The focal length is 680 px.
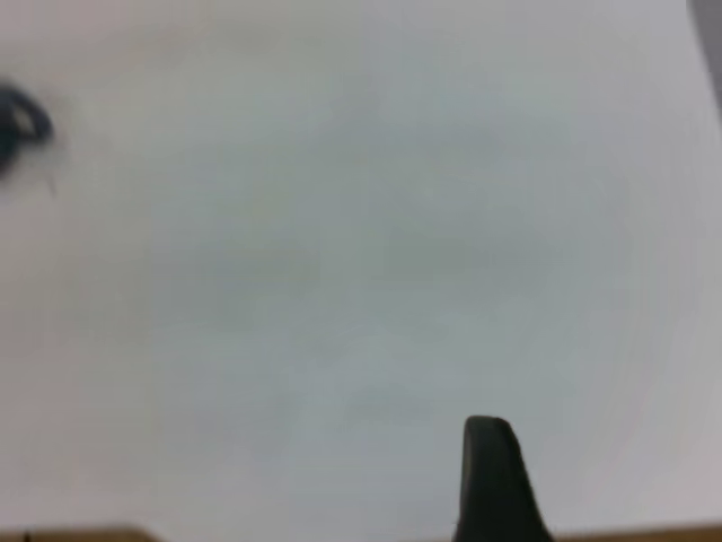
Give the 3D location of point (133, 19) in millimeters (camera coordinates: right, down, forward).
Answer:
(-190, -221, 595)

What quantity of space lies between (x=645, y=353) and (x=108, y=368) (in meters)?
0.37

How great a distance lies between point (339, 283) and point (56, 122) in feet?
0.88

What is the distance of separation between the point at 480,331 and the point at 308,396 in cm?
13.0

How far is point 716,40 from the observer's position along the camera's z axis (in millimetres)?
740

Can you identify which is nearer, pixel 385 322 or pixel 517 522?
pixel 517 522

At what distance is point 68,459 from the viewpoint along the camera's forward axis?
455 mm

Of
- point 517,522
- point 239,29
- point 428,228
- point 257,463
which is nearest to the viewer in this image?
point 517,522

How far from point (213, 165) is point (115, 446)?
0.22 meters

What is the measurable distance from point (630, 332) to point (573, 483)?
0.382ft

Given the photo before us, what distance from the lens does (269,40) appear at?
0.59 meters

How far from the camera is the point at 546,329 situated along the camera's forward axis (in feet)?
1.61

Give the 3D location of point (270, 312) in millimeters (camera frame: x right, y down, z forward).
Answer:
(-61, 26, 495)

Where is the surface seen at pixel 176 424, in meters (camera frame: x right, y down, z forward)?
(-0.120, 0.099, 0.464)

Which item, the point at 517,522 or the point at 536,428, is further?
the point at 536,428

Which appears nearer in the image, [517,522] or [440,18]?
[517,522]

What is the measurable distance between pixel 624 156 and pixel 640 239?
0.07 metres

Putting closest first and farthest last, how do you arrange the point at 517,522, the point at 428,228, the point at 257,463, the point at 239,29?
the point at 517,522, the point at 257,463, the point at 428,228, the point at 239,29

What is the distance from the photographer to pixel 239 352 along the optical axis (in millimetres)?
483

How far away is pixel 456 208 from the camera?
20.79 inches

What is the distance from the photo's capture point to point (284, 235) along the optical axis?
520 mm

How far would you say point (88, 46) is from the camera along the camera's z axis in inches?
22.99

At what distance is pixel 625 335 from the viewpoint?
1.604 feet
